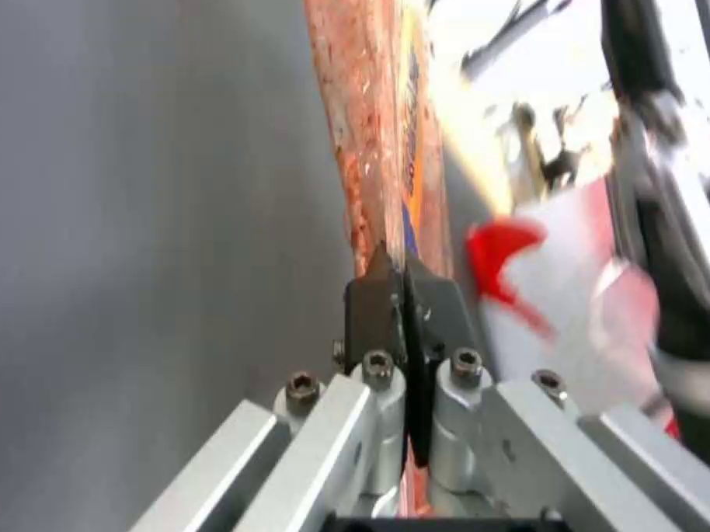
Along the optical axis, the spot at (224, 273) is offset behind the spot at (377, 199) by 5.1cm.
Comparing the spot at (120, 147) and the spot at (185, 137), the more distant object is the spot at (185, 137).
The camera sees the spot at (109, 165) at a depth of 16.3cm.
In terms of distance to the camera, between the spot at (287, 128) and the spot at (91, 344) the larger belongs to the spot at (287, 128).
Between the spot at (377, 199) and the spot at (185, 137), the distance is 12.0cm.
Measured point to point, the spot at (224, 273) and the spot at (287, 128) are 12.1cm apart.
